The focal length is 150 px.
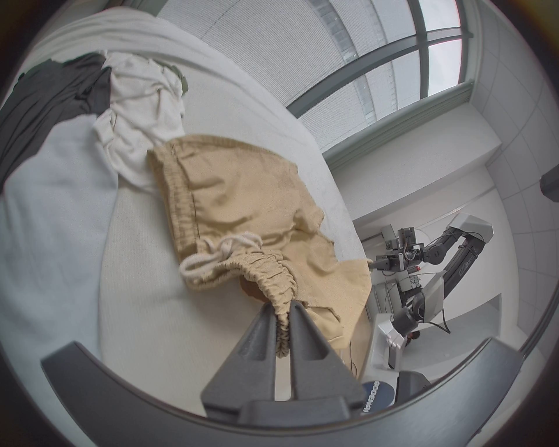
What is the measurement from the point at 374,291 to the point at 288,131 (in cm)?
246.9

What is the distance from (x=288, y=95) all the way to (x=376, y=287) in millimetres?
2803

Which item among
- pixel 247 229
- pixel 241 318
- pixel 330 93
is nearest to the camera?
pixel 241 318

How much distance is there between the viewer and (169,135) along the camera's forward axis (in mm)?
159

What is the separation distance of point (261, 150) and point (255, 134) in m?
0.095

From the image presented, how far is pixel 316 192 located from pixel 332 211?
0.165 metres

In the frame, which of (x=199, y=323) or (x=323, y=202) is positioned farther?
(x=323, y=202)

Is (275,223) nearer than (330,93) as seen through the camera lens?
Yes

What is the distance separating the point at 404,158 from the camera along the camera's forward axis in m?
1.503

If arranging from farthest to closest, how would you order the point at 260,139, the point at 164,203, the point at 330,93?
the point at 330,93 → the point at 260,139 → the point at 164,203

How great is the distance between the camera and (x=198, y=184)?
17.0cm

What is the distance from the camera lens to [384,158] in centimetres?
165.8

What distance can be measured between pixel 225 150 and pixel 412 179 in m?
2.190

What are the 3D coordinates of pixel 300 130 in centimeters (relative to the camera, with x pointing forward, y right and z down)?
(101.5, 16.1, -69.7)

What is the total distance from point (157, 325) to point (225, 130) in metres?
0.368

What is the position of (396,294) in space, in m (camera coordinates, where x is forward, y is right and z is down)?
(1.787, 1.785, 1.073)

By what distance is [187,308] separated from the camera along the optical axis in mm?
131

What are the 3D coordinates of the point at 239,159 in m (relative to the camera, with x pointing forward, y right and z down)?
(0.295, -0.081, -0.133)

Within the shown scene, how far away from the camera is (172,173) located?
14.5 centimetres

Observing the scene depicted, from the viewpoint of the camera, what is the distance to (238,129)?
34.4 centimetres

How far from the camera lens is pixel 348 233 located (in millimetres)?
827

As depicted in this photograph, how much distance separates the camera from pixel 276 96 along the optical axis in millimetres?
1074

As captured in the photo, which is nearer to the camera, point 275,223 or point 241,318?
point 241,318
